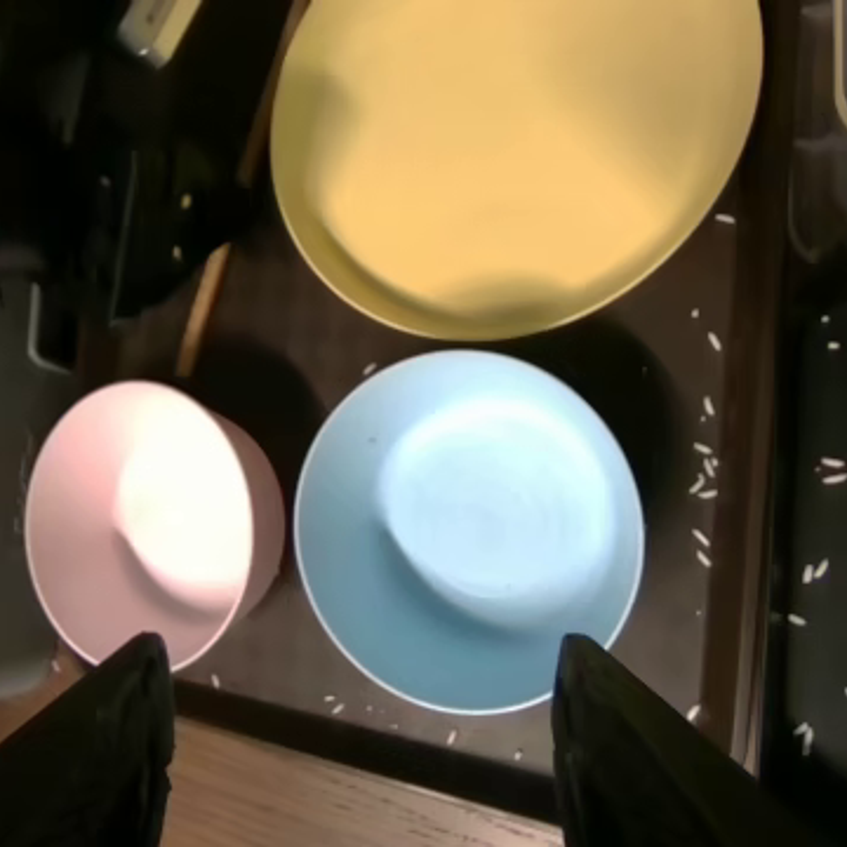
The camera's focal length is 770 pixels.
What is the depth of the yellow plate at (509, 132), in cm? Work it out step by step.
Actual span ~ 17.5 cm
Edge pixels: (274, 170), (730, 170)
Span in pixels = 730 - 274 = 456 px
Distance = focal length * actual span / span in pixels = 770 * 17.5 / 456 = 29.6 cm
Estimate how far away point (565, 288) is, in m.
0.285
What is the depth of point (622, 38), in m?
0.279
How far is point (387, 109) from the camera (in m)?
0.320
